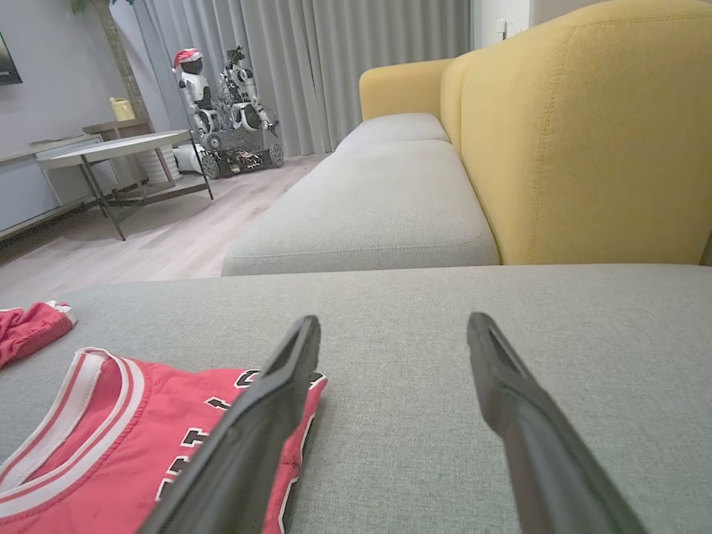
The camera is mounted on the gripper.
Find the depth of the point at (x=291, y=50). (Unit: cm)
359.7 centimeters.
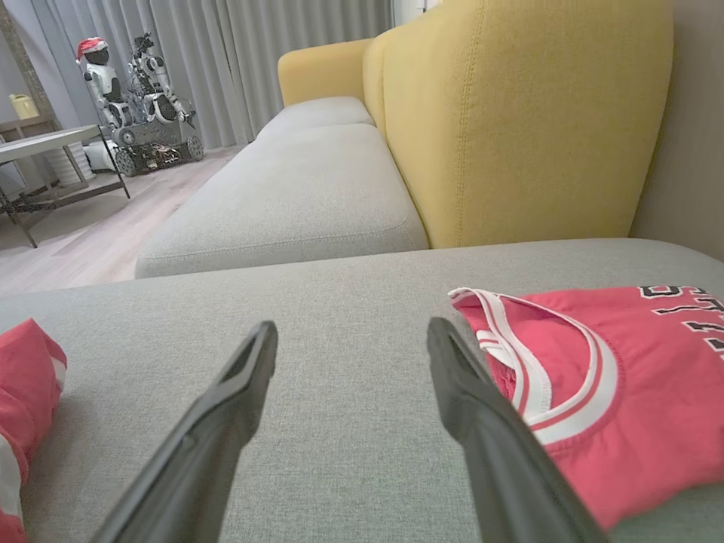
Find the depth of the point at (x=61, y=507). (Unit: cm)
21.8 centimeters.
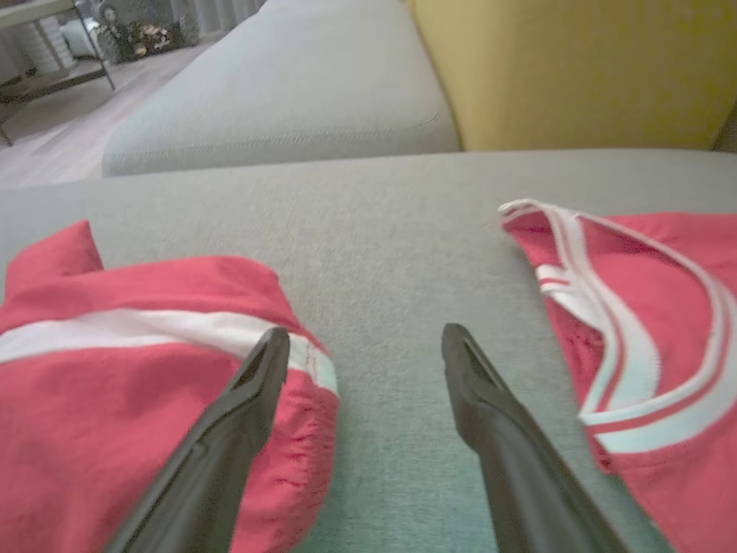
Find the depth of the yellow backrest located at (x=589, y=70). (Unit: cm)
43.6 centimeters.
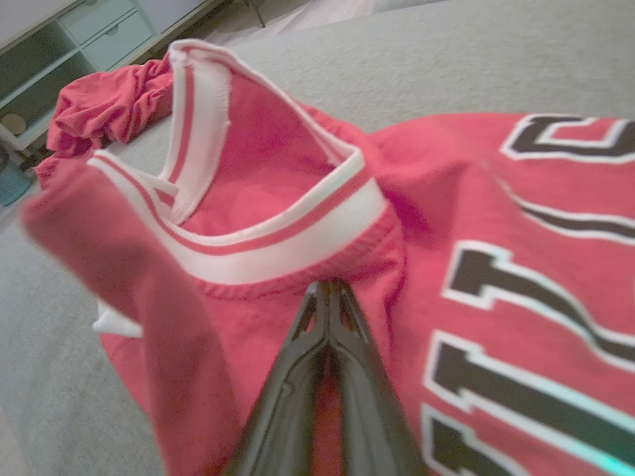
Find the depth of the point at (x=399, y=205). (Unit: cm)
10.4 centimeters.
